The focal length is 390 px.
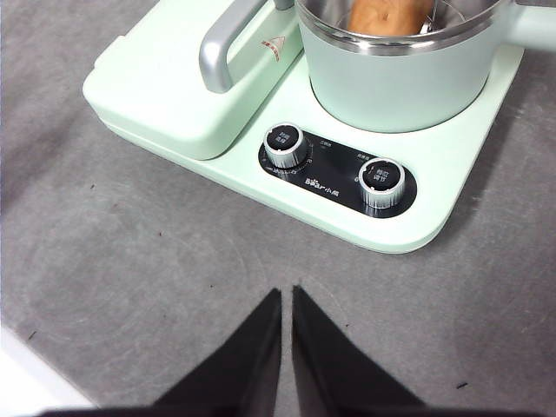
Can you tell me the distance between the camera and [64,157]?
0.458 m

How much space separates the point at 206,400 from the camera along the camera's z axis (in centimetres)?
6.8

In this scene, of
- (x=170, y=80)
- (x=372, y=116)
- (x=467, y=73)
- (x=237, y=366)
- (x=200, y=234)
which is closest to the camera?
(x=237, y=366)

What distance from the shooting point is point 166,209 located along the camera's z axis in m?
0.395

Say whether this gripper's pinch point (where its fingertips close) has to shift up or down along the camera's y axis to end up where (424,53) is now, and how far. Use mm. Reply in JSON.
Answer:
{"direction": "up", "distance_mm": 128}

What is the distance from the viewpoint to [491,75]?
327mm

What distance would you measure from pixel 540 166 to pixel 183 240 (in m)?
0.326

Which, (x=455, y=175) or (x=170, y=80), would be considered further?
(x=170, y=80)

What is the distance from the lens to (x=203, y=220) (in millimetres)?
381

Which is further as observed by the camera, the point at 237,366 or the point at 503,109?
the point at 503,109

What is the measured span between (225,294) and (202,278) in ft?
0.089

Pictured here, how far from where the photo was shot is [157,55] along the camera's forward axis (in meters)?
0.371

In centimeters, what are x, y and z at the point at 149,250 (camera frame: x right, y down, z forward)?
(-13.0, 4.2, 37.6)

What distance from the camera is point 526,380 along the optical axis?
268mm

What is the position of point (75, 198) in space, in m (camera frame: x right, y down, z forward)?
(-0.227, -0.009, 0.426)

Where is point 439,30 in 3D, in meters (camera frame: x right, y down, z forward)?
(0.095, -0.109, 0.243)

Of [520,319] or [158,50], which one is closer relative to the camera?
[520,319]

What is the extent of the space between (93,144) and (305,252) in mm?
291

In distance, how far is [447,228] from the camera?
1.082 feet

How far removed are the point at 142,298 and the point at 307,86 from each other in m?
0.246

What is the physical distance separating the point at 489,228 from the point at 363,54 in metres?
0.177

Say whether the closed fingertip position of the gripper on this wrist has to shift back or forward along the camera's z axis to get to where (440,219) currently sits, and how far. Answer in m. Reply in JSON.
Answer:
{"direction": "forward", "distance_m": 0.156}

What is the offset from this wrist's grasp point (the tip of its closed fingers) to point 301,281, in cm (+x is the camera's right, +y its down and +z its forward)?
(1.3, 3.4, 21.0)

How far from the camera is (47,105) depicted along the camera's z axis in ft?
1.676

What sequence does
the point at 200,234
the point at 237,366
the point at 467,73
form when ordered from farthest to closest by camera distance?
the point at 200,234, the point at 467,73, the point at 237,366

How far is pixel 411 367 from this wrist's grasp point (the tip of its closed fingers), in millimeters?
205

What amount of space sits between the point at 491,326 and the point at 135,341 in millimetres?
284
